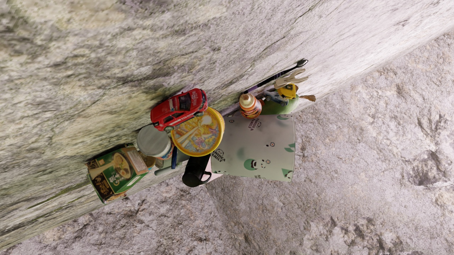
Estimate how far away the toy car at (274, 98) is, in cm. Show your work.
Edge pixels: (263, 92), (288, 102)
Real span ≈ 8.5 cm
Span in the image = sqrt((288 - 263)^2 + (102 - 92)^2) = 27 px
Focal length ≈ 330 px
Depth = focal length * real span / span in the image = 330 * 8.5 / 27 = 103.9 cm
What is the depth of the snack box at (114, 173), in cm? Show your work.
Edge pixels: (92, 186), (142, 159)
Real span ≈ 14.3 cm
Span in the image = sqrt((142 - 92)^2 + (186 - 159)^2) = 57 px
Depth = focal length * real span / span in the image = 330 * 14.3 / 57 = 82.8 cm
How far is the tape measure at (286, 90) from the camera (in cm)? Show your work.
Edge pixels: (276, 90), (296, 90)
Real span ≈ 6.0 cm
Span in the image = 296 - 276 = 20 px
Depth = focal length * real span / span in the image = 330 * 6.0 / 20 = 99.0 cm
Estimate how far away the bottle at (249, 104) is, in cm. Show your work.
Edge pixels: (250, 93), (250, 118)
Real span ≈ 7.4 cm
Span in the image = 118 - 93 = 25 px
Depth = focal length * real span / span in the image = 330 * 7.4 / 25 = 97.7 cm
